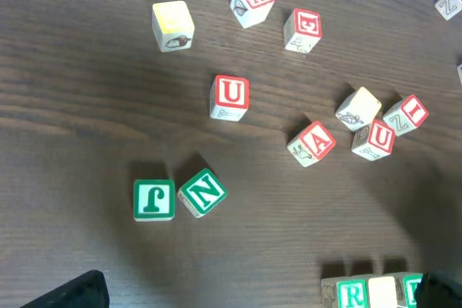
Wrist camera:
Input: If the gripper drifted off the numbered cube at (153, 191) and ended up over the red-lettered cube at (230, 94), which way did it drift, right or left?
A. left
B. right
Output: B
Input: Which side edge of the image, right or left, would the numbered cube at (153, 191) reach first if pushed sideways along the shortest route out?
A. right
B. left
Output: B
